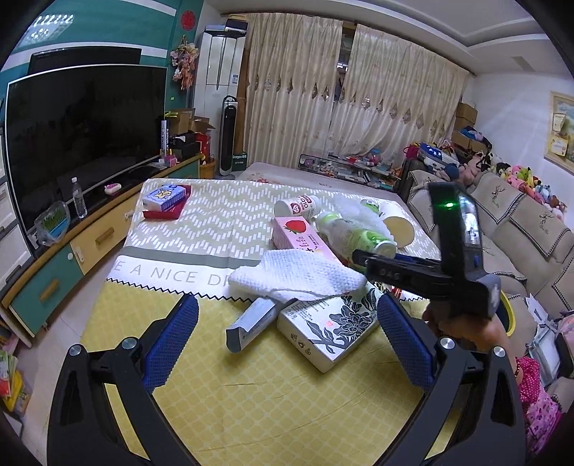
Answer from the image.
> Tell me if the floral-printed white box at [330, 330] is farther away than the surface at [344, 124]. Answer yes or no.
No
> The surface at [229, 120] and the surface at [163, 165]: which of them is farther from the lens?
The surface at [229, 120]
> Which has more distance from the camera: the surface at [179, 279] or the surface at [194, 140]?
The surface at [194, 140]
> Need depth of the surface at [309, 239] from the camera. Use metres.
About 0.30 meters
